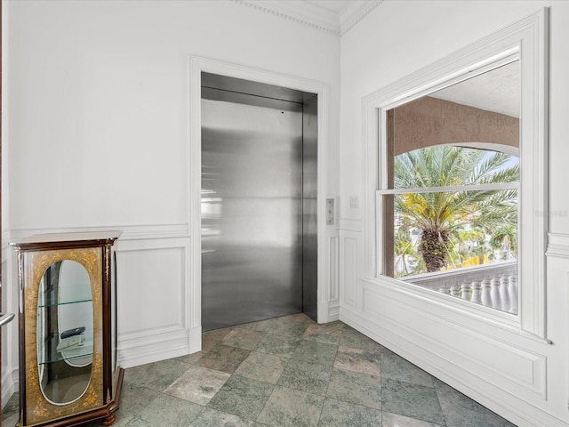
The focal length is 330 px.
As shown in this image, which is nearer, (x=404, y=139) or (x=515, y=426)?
(x=515, y=426)

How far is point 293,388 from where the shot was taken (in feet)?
7.00

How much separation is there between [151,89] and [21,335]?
1770 mm

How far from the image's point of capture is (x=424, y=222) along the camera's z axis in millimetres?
2533

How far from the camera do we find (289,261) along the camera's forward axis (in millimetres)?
3385

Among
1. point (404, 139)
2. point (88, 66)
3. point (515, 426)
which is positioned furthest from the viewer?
point (404, 139)

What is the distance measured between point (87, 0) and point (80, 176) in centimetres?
122

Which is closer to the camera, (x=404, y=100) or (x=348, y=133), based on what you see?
(x=404, y=100)

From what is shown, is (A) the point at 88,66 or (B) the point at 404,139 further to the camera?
(B) the point at 404,139

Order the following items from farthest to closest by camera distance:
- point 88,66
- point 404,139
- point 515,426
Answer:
1. point 404,139
2. point 88,66
3. point 515,426

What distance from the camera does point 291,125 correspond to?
3.36 meters

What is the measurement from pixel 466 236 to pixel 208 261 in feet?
6.91

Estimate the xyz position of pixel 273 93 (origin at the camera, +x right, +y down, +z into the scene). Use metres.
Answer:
(-0.10, -1.13, 3.09)

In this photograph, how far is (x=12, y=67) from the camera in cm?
208

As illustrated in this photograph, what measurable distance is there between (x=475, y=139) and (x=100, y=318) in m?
2.53

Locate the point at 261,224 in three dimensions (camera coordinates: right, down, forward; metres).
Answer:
(-0.22, 0.11, 3.24)

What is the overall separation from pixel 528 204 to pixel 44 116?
2970 mm

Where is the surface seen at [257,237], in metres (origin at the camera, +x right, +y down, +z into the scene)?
(-0.27, 0.23, 3.22)

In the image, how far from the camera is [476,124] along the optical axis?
2.15 meters

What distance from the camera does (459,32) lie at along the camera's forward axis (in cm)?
212

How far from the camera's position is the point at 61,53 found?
2197 millimetres

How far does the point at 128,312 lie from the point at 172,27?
2187mm

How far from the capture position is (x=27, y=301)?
1679 mm
